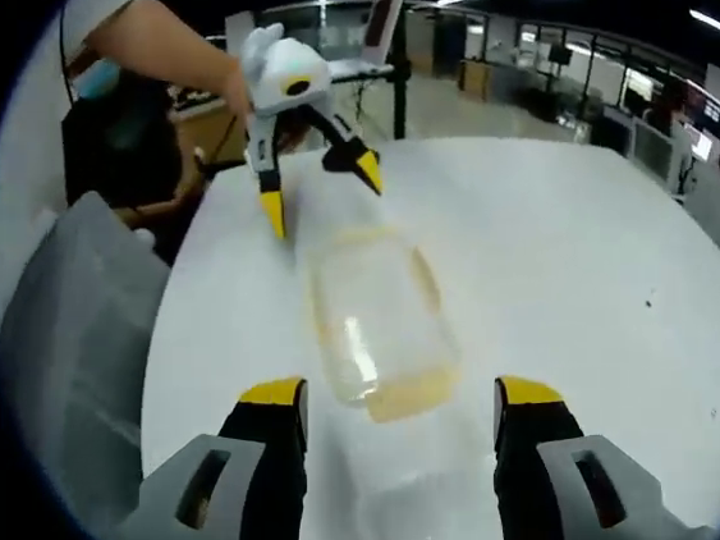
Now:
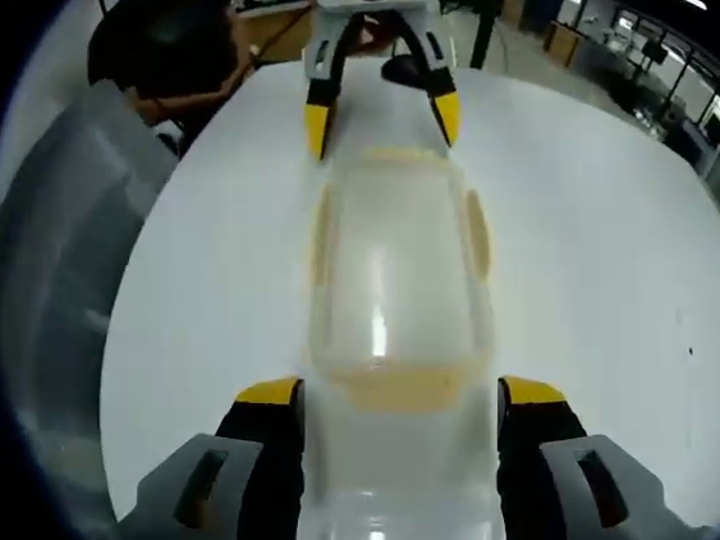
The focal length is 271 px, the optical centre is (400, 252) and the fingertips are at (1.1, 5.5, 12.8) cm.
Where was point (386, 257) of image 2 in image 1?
[365, 316]
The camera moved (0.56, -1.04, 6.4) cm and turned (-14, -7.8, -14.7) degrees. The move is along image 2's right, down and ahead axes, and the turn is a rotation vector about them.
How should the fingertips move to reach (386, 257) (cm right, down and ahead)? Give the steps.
Same point in image 1: (365, 316)
Lens distortion: too large to triangulate
Estimated depth ~ 18.3 cm
Right of the camera = (x - centre x) * depth / focal length = (386 - 400) * 18.3 / 271 = -0.9 cm
Down from the camera = (y - centre y) * depth / focal length = (257 - 252) * 18.3 / 271 = 0.3 cm
From the fingertips = (right, down, depth) - fingertips = (-0.9, 0.3, 18.3) - (1.1, 5.5, 12.8) = (-2.0, -5.2, 5.5) cm
If I closed now, would that point be between the fingertips? no
